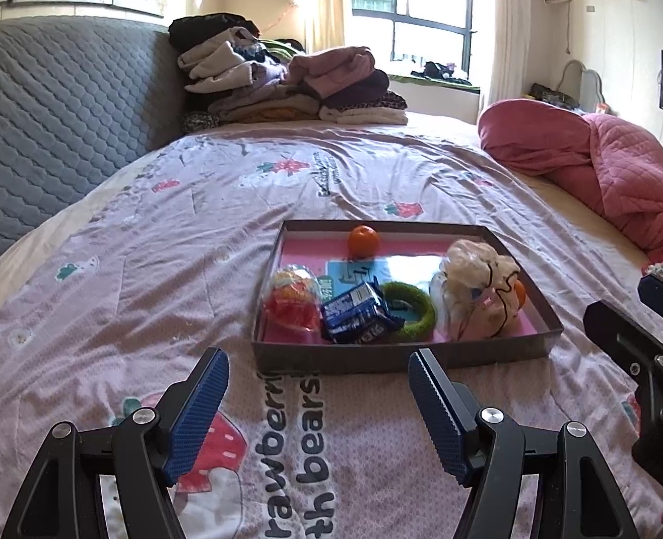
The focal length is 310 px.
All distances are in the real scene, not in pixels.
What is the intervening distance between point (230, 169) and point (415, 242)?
1.464 ft

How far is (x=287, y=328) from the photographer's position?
0.908 feet

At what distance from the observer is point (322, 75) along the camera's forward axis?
1109mm

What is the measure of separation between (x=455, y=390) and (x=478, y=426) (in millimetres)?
17

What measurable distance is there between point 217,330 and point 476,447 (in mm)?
269

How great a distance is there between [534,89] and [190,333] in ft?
11.804

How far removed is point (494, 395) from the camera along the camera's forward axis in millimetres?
226

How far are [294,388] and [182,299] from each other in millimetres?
165

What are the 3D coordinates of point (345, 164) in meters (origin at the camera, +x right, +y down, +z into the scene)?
(0.033, -0.237, 0.676)

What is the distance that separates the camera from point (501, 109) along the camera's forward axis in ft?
2.592

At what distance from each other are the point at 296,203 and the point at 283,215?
0.049m

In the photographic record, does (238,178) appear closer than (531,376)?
No

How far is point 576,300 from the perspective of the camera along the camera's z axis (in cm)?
31.7

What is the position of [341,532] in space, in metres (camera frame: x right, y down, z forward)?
(0.008, 0.166, 0.145)

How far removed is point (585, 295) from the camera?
0.329 meters

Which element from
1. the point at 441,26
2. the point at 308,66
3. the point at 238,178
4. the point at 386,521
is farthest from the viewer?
the point at 441,26

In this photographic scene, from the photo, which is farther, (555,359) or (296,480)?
(555,359)

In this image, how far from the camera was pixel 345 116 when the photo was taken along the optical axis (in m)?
1.161

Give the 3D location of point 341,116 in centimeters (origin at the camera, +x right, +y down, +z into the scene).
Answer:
(4.4, -62.4, 116.3)

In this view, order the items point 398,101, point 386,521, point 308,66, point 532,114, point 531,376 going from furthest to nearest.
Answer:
point 398,101, point 308,66, point 532,114, point 531,376, point 386,521

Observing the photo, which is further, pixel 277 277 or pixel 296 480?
pixel 277 277

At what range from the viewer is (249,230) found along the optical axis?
0.439 m

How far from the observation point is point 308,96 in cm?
120.3
